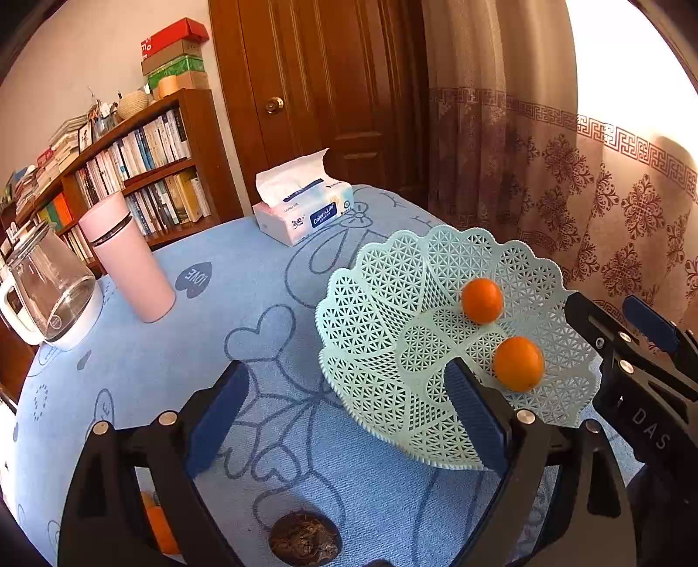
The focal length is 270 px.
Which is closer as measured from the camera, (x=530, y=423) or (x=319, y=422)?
(x=530, y=423)

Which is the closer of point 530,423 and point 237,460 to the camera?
point 530,423

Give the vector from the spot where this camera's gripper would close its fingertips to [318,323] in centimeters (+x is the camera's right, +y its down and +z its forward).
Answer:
(-1.8, -1.1, 4.9)

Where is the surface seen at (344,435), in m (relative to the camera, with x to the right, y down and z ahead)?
(-0.001, 0.104, 0.168)

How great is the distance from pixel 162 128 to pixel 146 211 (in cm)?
38.0

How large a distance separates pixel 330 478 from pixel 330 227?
0.311 meters

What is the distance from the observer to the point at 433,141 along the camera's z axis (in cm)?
80.3

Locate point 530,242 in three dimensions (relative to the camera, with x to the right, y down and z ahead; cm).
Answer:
(59.3, -14.4, 70.9)

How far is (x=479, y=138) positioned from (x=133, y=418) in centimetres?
91.2

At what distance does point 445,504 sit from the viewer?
0.392ft

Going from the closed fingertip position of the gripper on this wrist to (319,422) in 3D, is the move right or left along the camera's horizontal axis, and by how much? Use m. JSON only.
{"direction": "left", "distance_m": 0.019}

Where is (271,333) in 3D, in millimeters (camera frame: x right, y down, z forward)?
(-71, 43, 245)

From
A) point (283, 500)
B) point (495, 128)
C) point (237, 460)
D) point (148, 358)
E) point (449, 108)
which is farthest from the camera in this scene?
point (449, 108)

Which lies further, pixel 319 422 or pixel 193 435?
pixel 319 422

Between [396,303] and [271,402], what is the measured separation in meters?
0.139

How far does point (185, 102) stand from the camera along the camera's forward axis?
0.602 m

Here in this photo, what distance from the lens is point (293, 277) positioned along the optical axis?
301 millimetres

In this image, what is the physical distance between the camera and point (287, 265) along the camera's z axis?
32.0 centimetres

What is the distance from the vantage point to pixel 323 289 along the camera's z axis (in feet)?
0.919

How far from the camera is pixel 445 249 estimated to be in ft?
0.816

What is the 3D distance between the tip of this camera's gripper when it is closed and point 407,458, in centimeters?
9.1

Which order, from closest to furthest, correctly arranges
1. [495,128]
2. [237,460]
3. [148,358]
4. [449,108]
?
[237,460]
[148,358]
[495,128]
[449,108]

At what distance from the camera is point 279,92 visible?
821 millimetres

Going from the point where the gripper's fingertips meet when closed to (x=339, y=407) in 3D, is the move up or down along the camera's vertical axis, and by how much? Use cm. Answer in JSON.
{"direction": "down", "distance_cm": 5.4}

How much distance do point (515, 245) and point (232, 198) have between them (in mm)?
1091

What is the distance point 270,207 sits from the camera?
1.148 feet

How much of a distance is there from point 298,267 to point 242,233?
156 millimetres
